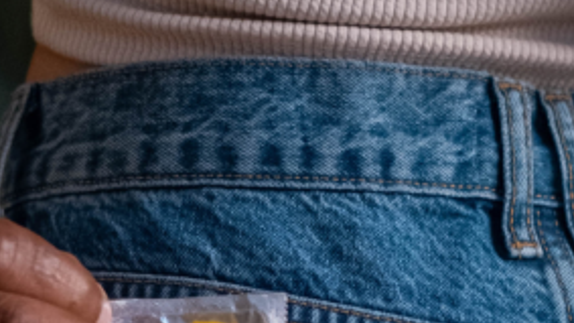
Input: Set the gripper width for the jeans belt loop at (516, 169): how wide is it?
Output: around 0.011 m
Input: The jeans belt loop at (516, 169), length end to end?
Output: around 0.058 m
Input: what is distance of the jeans waistband at (364, 139) to the camera
Output: around 0.394 m
Input: what's the real distance the jeans belt loop at (516, 169) to the jeans waistband at (364, 139)
Output: around 0.053 m
Input: I want to know how far the jeans belt loop at (516, 169) is from the camera.
Output: around 0.401 m
